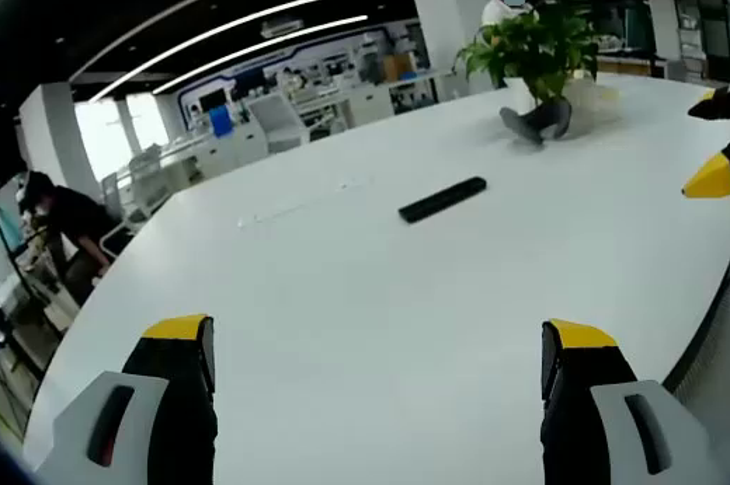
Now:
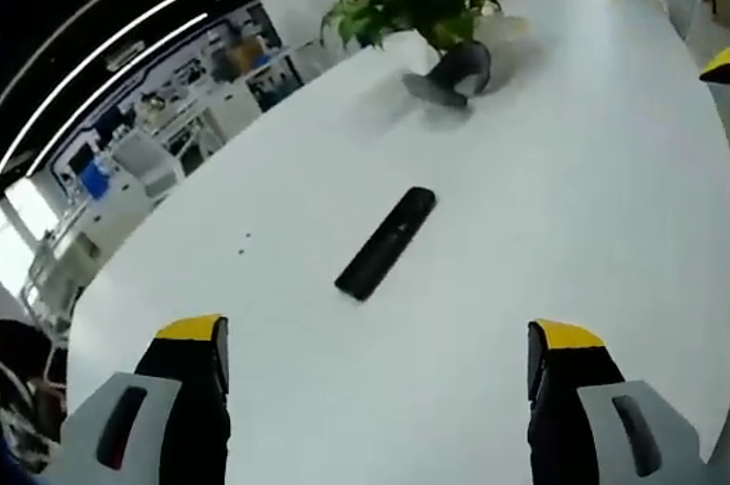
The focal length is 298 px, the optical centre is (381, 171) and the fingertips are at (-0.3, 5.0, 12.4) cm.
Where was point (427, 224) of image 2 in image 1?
[474, 199]
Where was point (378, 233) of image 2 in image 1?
[439, 193]
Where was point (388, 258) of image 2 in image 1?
[439, 206]
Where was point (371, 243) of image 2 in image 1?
[432, 197]
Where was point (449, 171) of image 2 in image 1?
[506, 177]
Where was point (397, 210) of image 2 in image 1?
[458, 186]
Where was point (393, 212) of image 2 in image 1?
[455, 186]
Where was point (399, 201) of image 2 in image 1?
[462, 181]
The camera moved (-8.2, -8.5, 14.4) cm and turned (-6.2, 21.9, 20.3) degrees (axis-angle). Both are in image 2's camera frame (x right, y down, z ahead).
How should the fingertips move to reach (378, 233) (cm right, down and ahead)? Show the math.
Match in image 1: (439, 193)
Lens distortion: small
With the camera's turn undone = (439, 193) rotated by (6.2, -21.9, -20.3) degrees = (324, 160)
Shift in y = 160 - 233 = -73 px
Pixels from centre = 160 - 171 = -11 px
Depth = (focal length * move down - pixels from centre * move ahead) / shift = (298 * (-8.5) - (-11) * 14.4) / (-73) = (-2533 - (-158.4)) / (-73) = -2374.6 / (-73) = 32.5 cm
Right of the camera = (x - centre x) * depth / focal length = (378 - 381) * 32.5 / 298 = -0.3 cm
Down from the camera = (y - centre y) * depth / focal length = (233 - 171) * 32.5 / 298 = 6.8 cm
From the fingertips = (right, down, depth) - fingertips = (-0.3, 6.8, 32.5) - (-0.3, 5.0, 12.4) = (0.0, 1.8, 20.1) cm
Between the fingers? no
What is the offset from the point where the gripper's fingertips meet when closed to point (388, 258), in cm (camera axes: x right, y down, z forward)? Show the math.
Match in image 1: (439, 206)
Lens distortion: small
With the camera's turn undone = (439, 206) rotated by (6.2, -21.9, -20.3) degrees = (329, 172)
Shift in y = 172 - 258 = -86 px
Pixels from centre = 172 - 171 = 1 px
Depth = (focal length * move down - pixels from centre * move ahead) / shift = (298 * (-8.5) - 1 * 14.4) / (-86) = (-2533 - 14.4) / (-86) = -2547.4 / (-86) = 29.6 cm
Right of the camera: about 0.7 cm
Down from the camera: about 8.9 cm
From the fingertips = (right, down, depth) - fingertips = (0.7, 8.9, 29.6) - (-0.3, 5.0, 12.4) = (1.0, 3.9, 17.2) cm
Between the fingers? no
